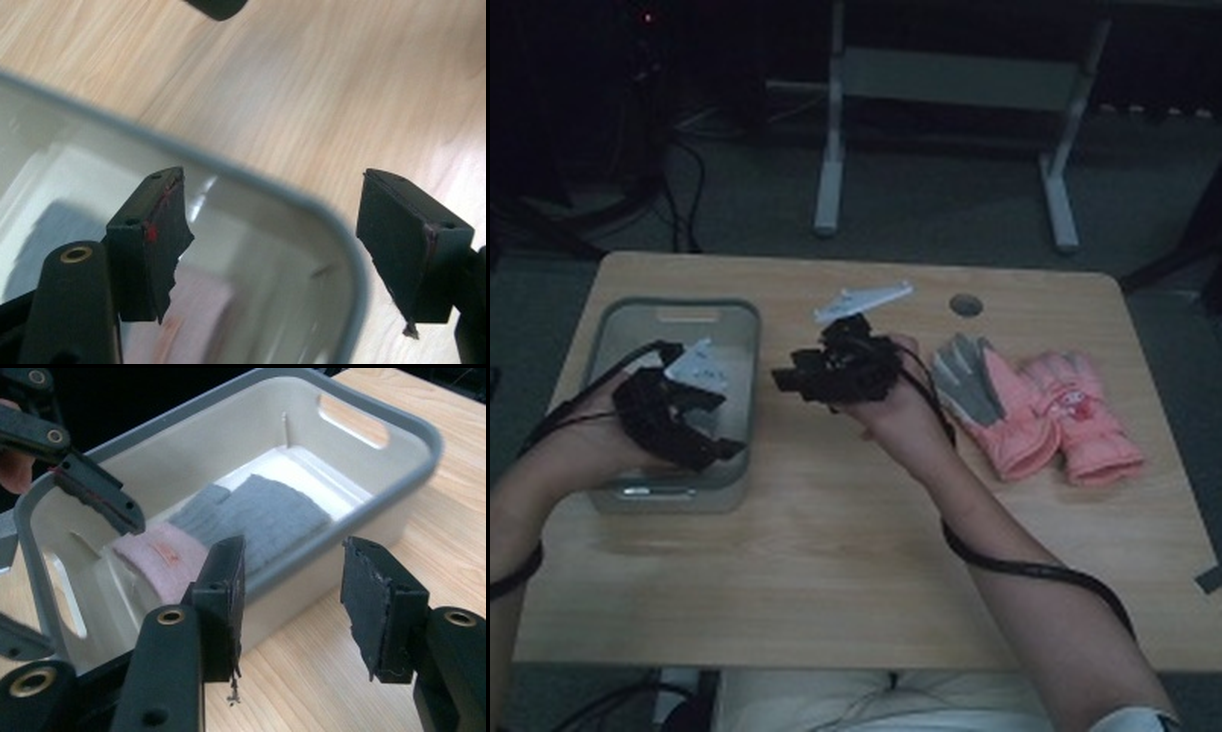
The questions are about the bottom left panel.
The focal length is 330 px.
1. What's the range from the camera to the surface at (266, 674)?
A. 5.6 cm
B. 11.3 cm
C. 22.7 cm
C. 22.7 cm
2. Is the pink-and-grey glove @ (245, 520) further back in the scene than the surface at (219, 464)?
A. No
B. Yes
A. No
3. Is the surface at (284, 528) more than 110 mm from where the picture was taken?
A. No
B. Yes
B. Yes
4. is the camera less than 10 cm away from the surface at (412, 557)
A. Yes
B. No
B. No
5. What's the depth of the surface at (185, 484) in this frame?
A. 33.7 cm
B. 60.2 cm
A. 33.7 cm
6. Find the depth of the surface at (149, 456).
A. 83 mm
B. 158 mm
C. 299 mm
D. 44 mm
C. 299 mm
